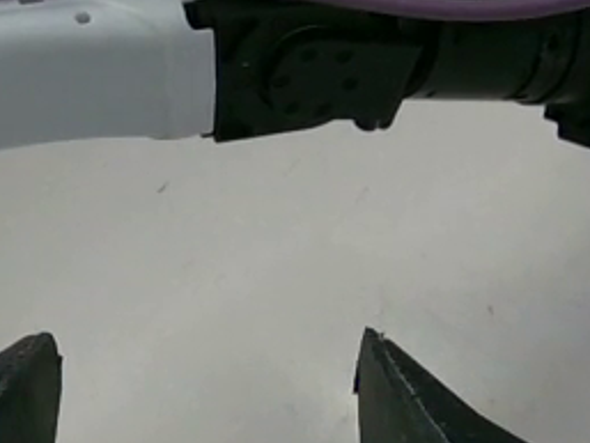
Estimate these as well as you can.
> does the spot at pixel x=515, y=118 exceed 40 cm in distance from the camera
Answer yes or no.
Yes.
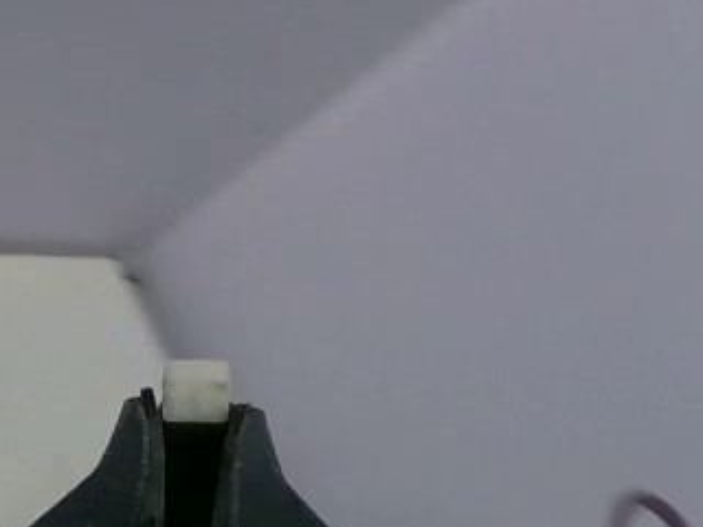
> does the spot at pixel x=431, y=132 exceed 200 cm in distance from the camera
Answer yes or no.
No.
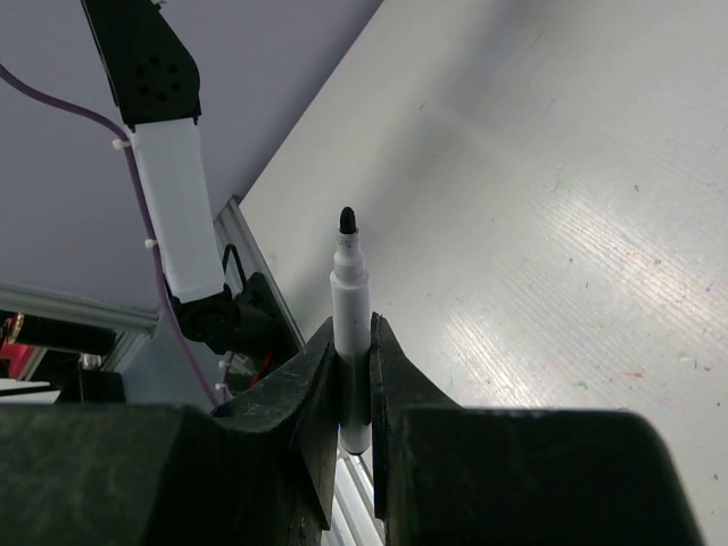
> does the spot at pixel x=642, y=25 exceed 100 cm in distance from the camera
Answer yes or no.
No.
